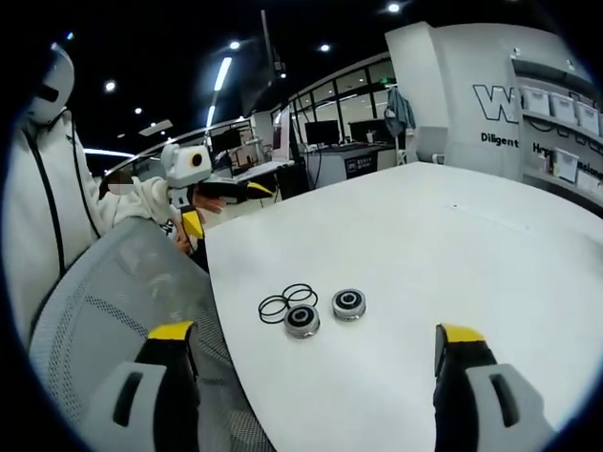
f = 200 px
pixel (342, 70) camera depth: 310.5 centimeters
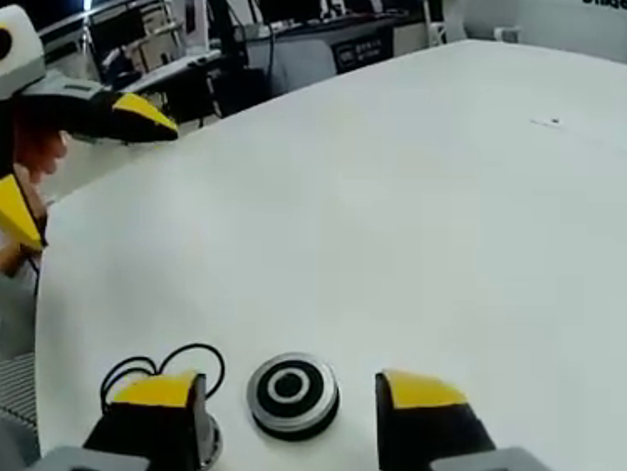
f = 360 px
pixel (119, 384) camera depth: 18.4 centimeters
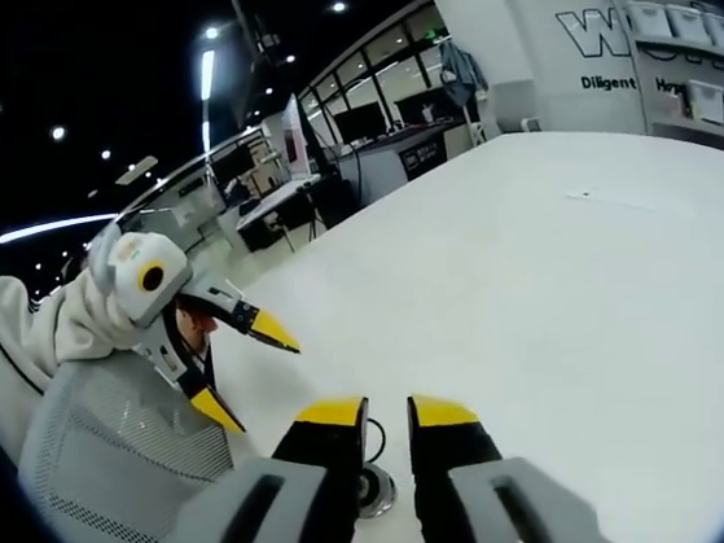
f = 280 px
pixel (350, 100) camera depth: 417.4 centimeters
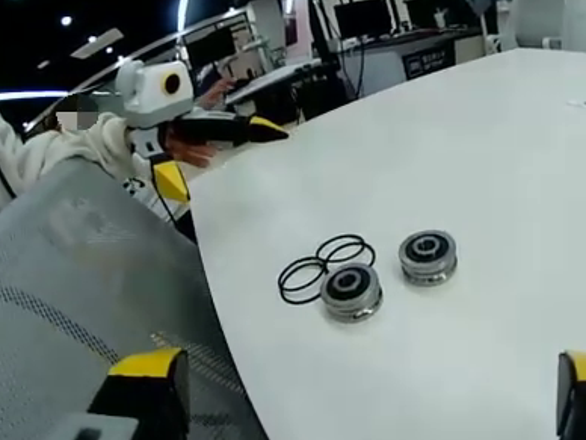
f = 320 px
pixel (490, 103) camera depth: 44.2 centimeters
